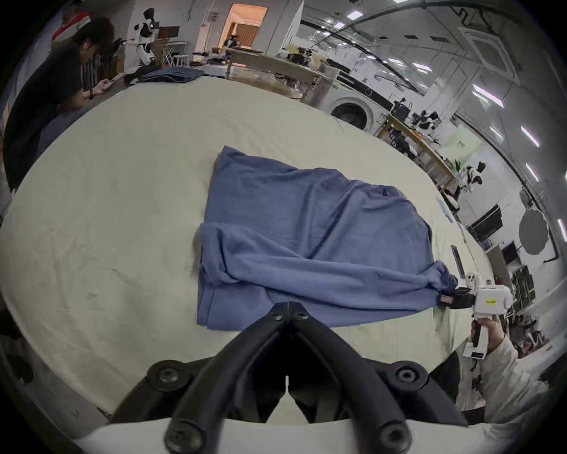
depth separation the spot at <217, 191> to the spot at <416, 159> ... 131.8 in
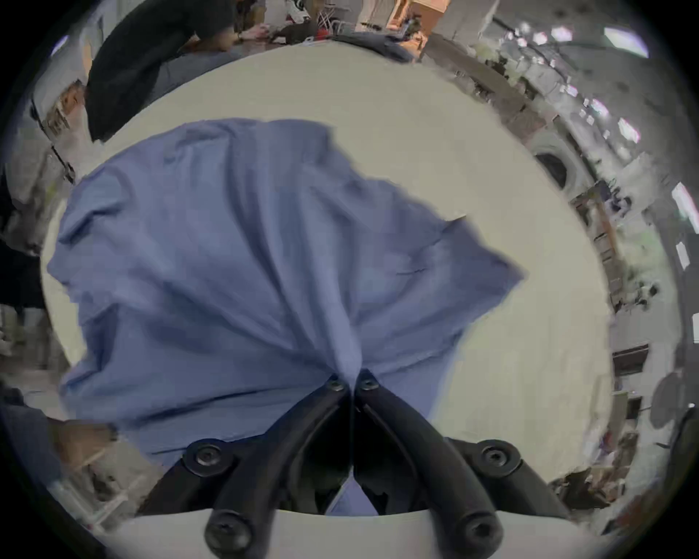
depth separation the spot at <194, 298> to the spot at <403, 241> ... 1.8 in
